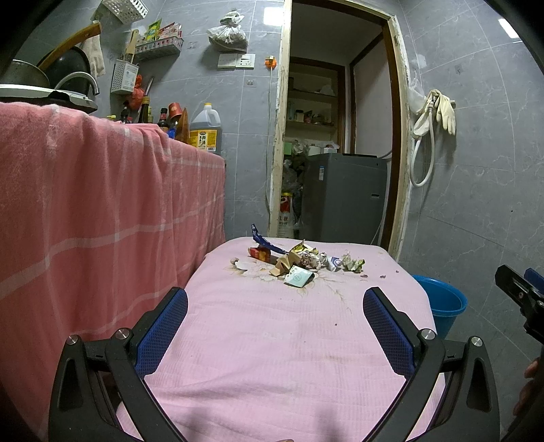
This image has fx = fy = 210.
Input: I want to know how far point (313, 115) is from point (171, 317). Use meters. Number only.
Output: 2.390
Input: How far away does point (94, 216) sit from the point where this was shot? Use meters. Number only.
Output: 0.137
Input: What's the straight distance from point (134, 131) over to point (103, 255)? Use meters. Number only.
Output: 0.136
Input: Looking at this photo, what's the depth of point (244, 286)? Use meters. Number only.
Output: 0.336
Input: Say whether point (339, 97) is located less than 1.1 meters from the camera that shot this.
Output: no
